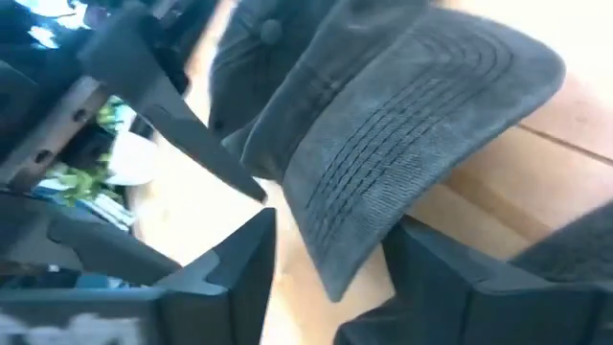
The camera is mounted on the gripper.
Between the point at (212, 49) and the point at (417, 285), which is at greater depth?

point at (212, 49)

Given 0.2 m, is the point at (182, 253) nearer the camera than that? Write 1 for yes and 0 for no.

0

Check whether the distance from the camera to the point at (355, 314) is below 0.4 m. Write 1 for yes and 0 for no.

1

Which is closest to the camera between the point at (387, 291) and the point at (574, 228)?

point at (574, 228)

